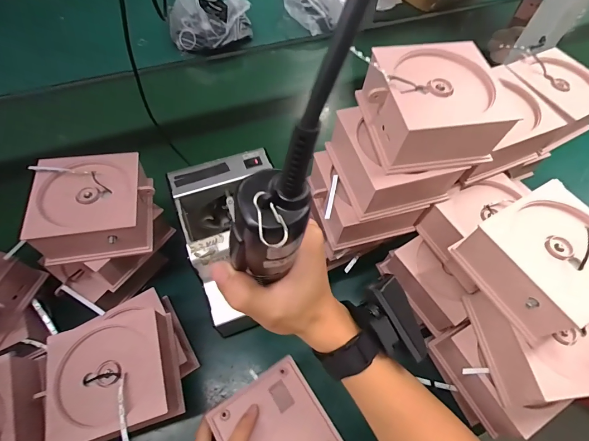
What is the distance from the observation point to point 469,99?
28.7cm

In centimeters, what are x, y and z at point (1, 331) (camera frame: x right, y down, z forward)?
(-32.6, 12.4, 35.9)

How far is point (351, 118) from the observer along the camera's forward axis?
0.33 metres

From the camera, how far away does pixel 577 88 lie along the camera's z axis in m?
0.39

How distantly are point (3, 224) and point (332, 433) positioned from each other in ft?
1.76

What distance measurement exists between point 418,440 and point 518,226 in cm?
21.7

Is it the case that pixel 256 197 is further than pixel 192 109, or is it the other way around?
pixel 192 109

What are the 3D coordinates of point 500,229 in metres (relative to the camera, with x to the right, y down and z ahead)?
(0.182, 0.008, 0.285)

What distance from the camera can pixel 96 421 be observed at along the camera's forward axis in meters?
0.29

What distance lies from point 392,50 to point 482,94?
9.1 centimetres

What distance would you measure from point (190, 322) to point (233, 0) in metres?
0.70

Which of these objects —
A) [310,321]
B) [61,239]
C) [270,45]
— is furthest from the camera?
[270,45]

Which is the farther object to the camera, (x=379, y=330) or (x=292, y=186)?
(x=379, y=330)

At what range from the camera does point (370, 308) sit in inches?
10.92

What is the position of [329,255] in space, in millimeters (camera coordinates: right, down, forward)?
(47, 47, 435)

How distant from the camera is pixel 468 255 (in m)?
0.31

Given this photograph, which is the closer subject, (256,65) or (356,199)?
(356,199)

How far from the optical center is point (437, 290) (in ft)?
1.23

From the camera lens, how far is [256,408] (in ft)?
1.14

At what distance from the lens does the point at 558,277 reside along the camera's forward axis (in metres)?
0.27

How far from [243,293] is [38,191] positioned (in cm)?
28.4

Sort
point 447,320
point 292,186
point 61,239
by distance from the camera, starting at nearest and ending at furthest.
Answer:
1. point 292,186
2. point 61,239
3. point 447,320

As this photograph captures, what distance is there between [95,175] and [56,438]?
0.25 meters
